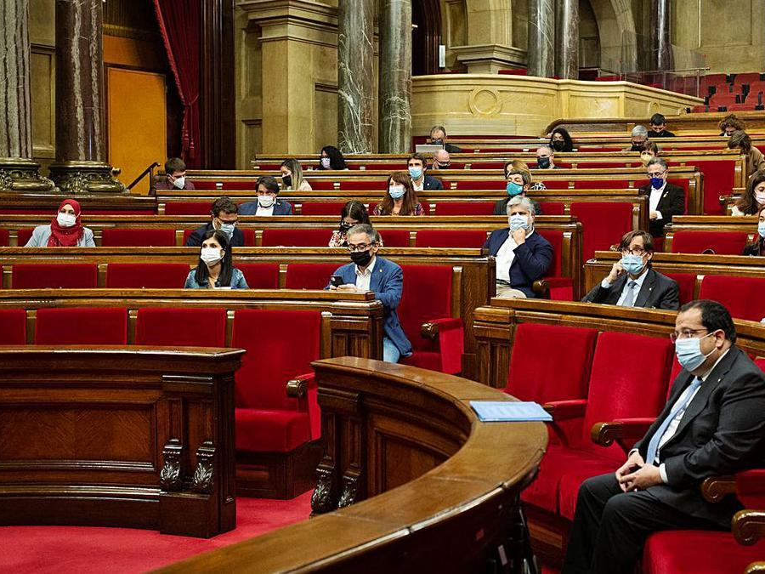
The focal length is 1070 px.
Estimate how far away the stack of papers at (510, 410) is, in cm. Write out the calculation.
Endpoints: (474, 411), (547, 411)
True size ≈ 17.3 cm
Apparent size = 547 - 474 = 73 px
Depth = focal length * true size / apparent size = 1070 * 17.3 / 73 = 253.6 cm
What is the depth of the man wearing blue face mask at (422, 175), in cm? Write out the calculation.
Endpoints: (412, 154), (434, 190)
True size ≈ 30.9 cm
Apparent size = sqrt((434 - 412)^2 + (190 - 154)^2) = 42 px
Depth = focal length * true size / apparent size = 1070 * 30.9 / 42 = 787.2 cm
